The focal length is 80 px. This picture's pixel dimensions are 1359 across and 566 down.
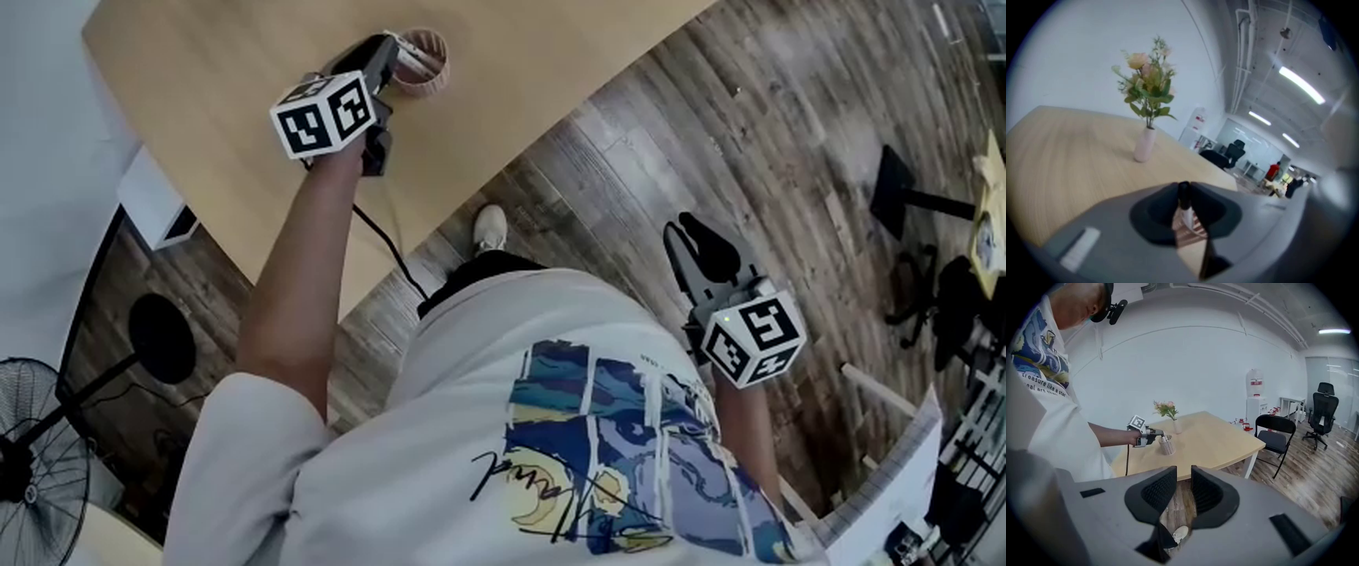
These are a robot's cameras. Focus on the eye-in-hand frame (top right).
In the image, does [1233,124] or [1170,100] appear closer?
[1170,100]

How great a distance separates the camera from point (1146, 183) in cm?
21.0

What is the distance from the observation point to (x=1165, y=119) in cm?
111.8

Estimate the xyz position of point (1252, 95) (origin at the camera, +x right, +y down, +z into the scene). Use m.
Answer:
(3.496, -2.339, 3.184)

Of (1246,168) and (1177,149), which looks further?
(1246,168)

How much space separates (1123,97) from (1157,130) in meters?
0.41

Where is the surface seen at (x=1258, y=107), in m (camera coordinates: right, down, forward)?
(4.216, -1.923, 3.589)

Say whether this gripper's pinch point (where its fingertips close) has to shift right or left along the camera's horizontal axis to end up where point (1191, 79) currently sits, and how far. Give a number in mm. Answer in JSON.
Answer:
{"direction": "right", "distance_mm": 109}

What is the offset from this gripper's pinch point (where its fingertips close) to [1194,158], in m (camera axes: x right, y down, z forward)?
(0.067, 0.061, 0.441)

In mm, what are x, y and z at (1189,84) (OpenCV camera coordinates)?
(92, -859, 1120)

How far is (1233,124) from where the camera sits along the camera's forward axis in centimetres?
449.3

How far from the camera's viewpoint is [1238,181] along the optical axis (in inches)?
97.45

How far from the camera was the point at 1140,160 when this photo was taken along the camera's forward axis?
0.891 feet

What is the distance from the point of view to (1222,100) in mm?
3005

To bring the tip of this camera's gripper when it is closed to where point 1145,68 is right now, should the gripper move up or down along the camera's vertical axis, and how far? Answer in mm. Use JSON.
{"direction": "up", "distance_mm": 193}

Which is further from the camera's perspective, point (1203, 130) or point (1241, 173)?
point (1241, 173)

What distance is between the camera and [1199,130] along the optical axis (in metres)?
1.70

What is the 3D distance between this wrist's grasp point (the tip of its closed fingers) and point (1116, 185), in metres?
0.18

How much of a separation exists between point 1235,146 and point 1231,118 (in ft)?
10.61

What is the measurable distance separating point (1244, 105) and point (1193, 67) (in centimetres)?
487.6

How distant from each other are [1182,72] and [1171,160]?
1.10 m

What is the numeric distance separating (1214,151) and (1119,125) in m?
1.01

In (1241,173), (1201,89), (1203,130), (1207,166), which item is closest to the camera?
(1207,166)

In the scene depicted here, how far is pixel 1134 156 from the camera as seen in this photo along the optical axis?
0.891 ft

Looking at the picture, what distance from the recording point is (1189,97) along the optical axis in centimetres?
129.4

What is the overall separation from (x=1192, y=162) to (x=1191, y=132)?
3.981 feet

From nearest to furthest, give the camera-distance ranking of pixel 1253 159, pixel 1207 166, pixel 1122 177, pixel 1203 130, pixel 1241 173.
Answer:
pixel 1122 177, pixel 1207 166, pixel 1203 130, pixel 1241 173, pixel 1253 159
